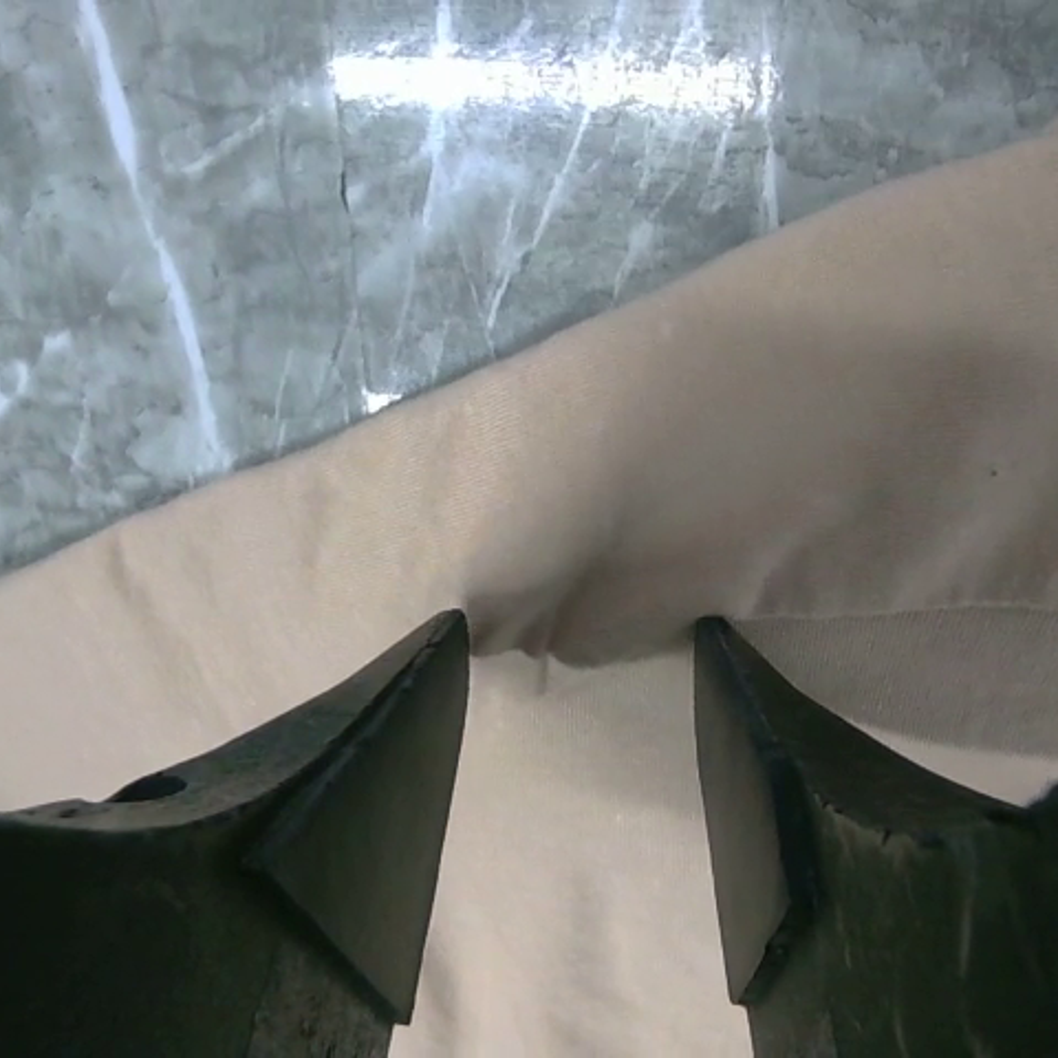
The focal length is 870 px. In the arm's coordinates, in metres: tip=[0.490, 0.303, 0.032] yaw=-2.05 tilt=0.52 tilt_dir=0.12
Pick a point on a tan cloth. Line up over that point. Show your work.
Tan cloth: at (955, 435)
Where the gripper would land: (591, 611)
Offset right in the image ~ 0.055 m
Offset up in the image ~ 0.039 m
Image right, in the arm's axes = (cos(yaw), sin(yaw)) = (cos(-2.05), sin(-2.05)) = (-0.461, -0.887)
Image up, in the arm's axes = (-sin(yaw), cos(yaw)) = (0.887, -0.461)
Move = offset right * image right + offset up * image up = 0.055 * (-0.461, -0.887) + 0.039 * (0.887, -0.461) = (0.009, -0.067) m
Target = tip + move = (0.490, 0.303) + (0.009, -0.067) = (0.499, 0.236) m
Length of the move = sqrt(0.009**2 + (-0.067)**2) = 0.068 m
Lined up before the move (within 0.02 m)? 0.068 >= 0.02, so no
